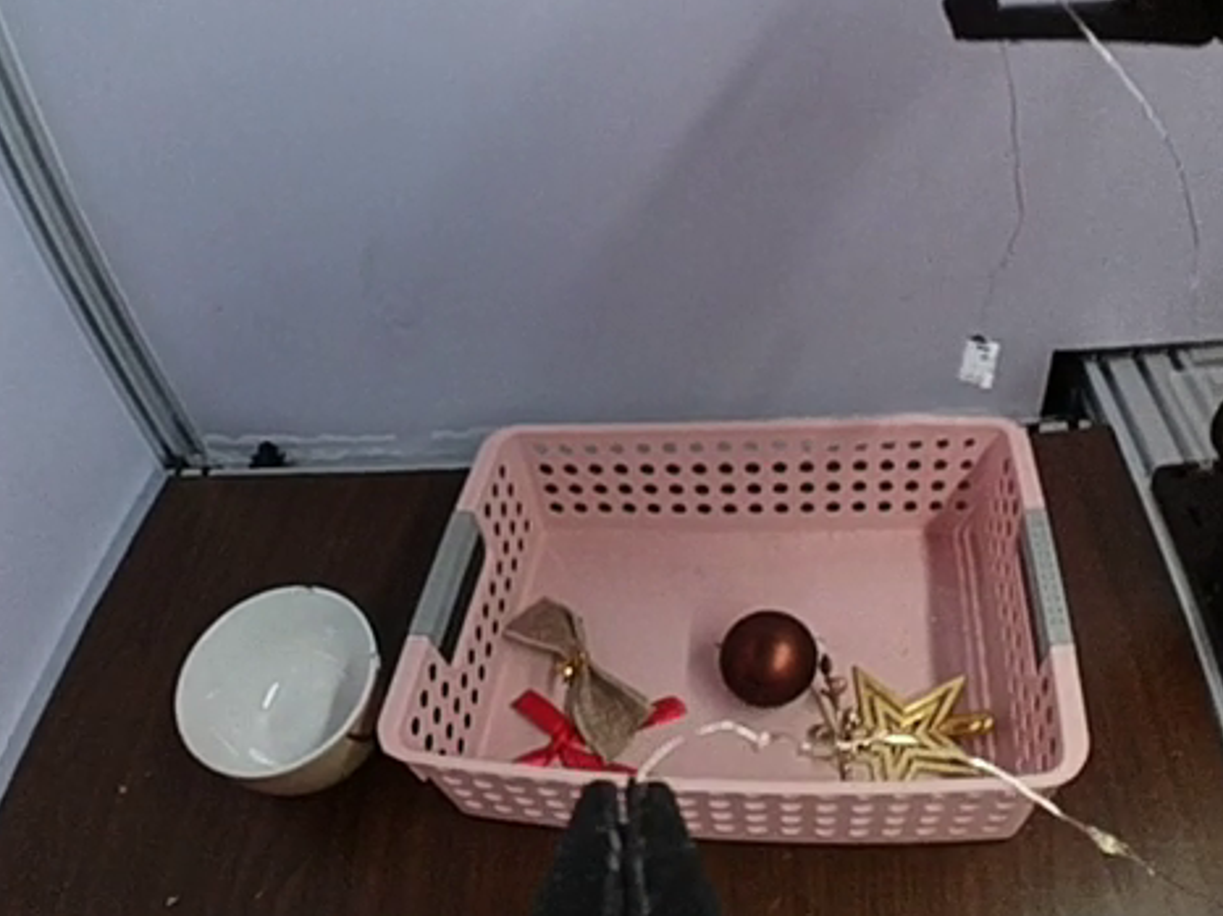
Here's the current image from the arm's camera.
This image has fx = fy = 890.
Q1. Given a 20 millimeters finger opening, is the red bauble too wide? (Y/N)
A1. Y.

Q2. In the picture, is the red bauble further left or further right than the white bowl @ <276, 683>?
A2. Right.

